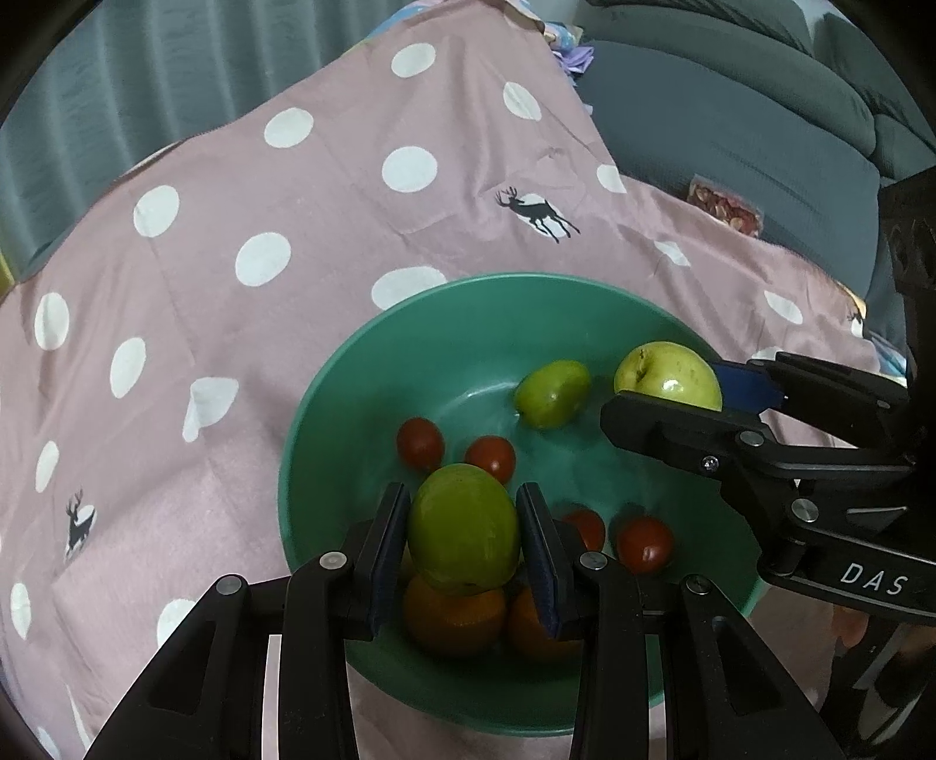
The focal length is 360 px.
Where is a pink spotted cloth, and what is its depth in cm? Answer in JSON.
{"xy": [246, 193], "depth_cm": 32.2}
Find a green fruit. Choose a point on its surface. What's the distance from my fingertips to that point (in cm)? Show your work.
Where the fingertips would meet: pixel (463, 492), depth: about 13.1 cm
Green fruit: pixel (551, 392), depth: about 19.7 cm
Ahead = object depth - fingertip depth = 19.7 - 13.1 = 6.6 cm
Right of the fingertips: about 4.9 cm
Down from the fingertips: about -3.8 cm
Total distance = sqrt(ahead^2 + right^2 + down^2) = sqrt(6.6^2 + 4.9^2 + (-3.8)^2) = 9.1 cm
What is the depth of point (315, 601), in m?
0.061
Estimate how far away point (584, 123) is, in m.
0.401
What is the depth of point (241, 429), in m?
0.193
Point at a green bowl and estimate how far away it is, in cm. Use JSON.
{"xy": [468, 316], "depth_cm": 19.4}
